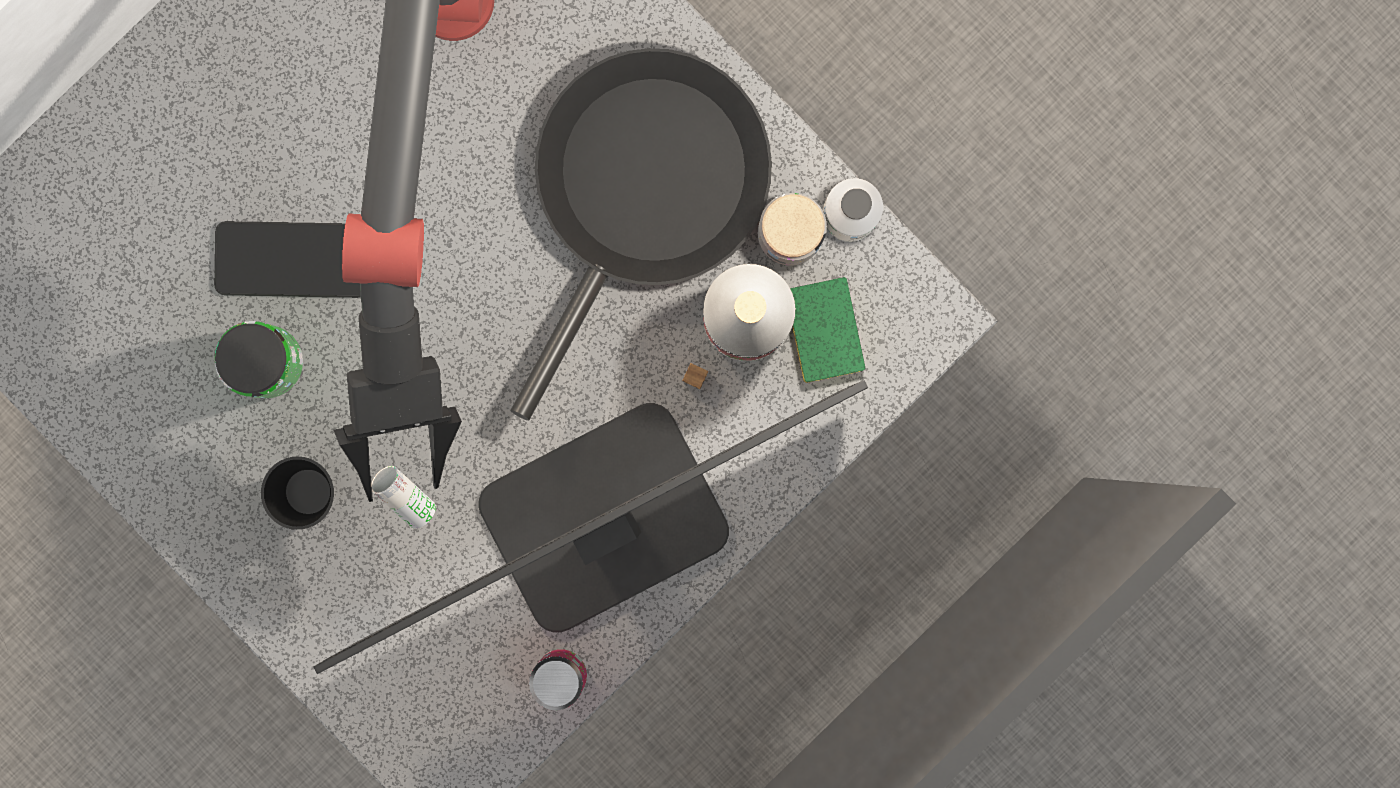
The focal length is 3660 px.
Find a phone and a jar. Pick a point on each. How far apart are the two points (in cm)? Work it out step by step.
Phone: at (281, 260), depth ~ 373.1 cm
Jar: at (792, 229), depth ~ 361.0 cm
Offset across the image ~ 51.9 cm
Depth offset = 373.1 - 361.0 = 12.1 cm
Straight-line distance = sqrt(offset across the image**2 + depth offset**2) = sqrt(51.9**2 + 12.1**2) = 53.3 cm
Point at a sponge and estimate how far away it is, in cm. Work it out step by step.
Pixel: (826, 330)
Edges: (815, 283), (835, 376)
Span in pixels = sqrt((835 - 815)**2 + (376 - 283)**2) = 95 px
Actual span ~ 9.6 cm
Depth = focal length * actual span / span in pixels = 3660 * 9.6 / 95 = 369.9 cm
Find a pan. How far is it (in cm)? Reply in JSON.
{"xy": [646, 180], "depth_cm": 373.7}
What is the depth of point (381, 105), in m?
3.34
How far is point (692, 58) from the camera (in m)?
3.70
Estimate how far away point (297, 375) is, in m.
3.71
